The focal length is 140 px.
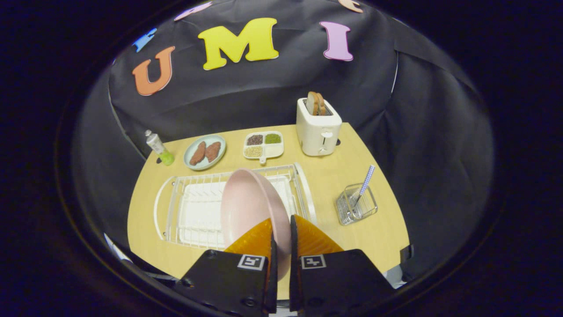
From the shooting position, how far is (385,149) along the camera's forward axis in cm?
81.5

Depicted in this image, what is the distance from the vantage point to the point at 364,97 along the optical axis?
67.8 centimetres

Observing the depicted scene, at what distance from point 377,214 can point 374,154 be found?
75.8cm

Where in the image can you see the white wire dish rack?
(193, 211)

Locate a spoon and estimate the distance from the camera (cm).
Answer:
[366,179], 30.7 cm

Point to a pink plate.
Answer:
(246, 204)

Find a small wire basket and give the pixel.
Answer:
(356,205)

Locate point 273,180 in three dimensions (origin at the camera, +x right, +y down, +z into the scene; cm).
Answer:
(-3.9, 6.7, 45.9)

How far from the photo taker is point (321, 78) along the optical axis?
22.84 inches

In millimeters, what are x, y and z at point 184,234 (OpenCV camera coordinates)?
(-327, 266, 308)

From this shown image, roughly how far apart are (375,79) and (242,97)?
770 millimetres

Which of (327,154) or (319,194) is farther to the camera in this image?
(327,154)

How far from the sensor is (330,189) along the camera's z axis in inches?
17.45

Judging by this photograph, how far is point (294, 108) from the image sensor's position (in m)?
0.709

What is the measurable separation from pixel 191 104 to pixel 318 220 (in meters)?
0.814

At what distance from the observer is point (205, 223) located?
13.60 inches

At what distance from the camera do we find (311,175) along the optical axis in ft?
1.601

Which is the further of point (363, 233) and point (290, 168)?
point (290, 168)

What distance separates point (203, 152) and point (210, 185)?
215mm

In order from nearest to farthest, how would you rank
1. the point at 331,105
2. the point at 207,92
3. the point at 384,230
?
the point at 384,230, the point at 207,92, the point at 331,105

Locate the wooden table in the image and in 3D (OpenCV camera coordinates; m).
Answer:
[325,176], at (0.141, 0.056, 0.482)

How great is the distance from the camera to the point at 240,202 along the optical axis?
222 millimetres

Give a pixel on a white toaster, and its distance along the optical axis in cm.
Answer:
(318, 127), 43.4 cm
